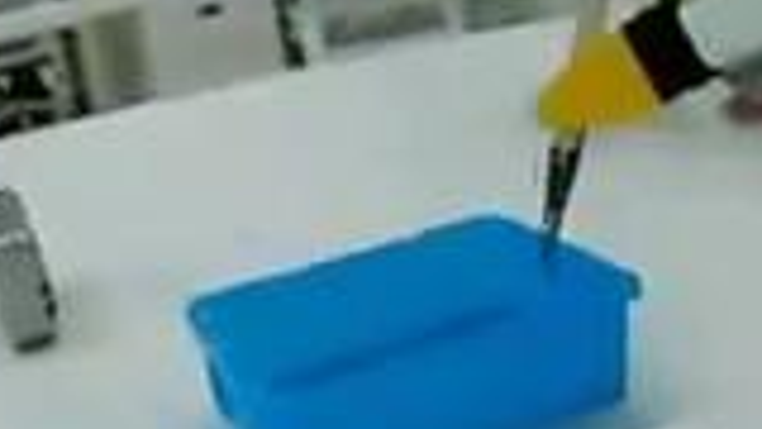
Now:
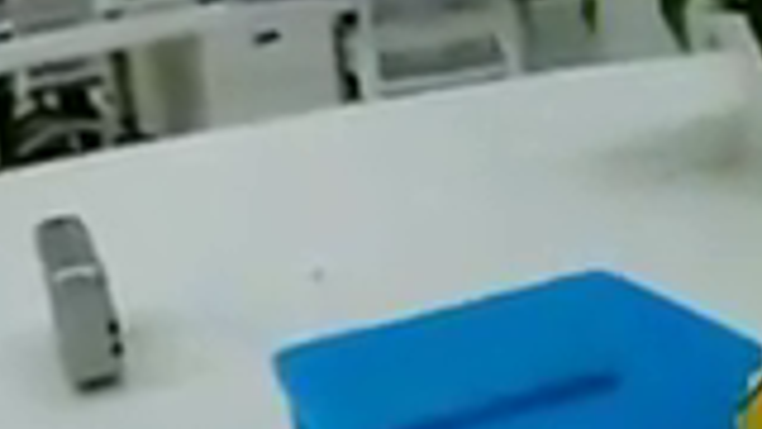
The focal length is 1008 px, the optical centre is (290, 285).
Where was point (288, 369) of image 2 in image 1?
[200, 317]
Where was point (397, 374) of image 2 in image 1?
[303, 316]
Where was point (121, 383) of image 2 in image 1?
[56, 343]
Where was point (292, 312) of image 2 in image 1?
[214, 268]
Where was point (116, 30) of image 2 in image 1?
[63, 9]
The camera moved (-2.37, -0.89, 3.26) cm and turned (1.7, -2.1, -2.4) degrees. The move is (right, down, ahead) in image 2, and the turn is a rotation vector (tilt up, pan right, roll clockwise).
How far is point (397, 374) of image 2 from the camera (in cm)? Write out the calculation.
Match in image 1: (303, 316)
Lens distortion: small
Without the rotation = (303, 316) rotated by (-1.7, 2.1, 2.4) degrees = (338, 347)
Shift in x = 338 − 397 = -59 px
Pixels from centre = 338 − 290 = 48 px
Depth = (focal length × move right − pixels from centre × move ahead) ÷ shift = (1008 × (-2.37) − 48 × 3.26) ÷ (-59) = (-2388.96 − 156.48) ÷ (-59) = -2545.44 ÷ (-59) = 43.1 cm
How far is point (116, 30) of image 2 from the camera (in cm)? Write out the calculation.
Match in image 1: (63, 9)
Lens distortion: too large to triangulate
Estimated depth ≈ 300.7 cm
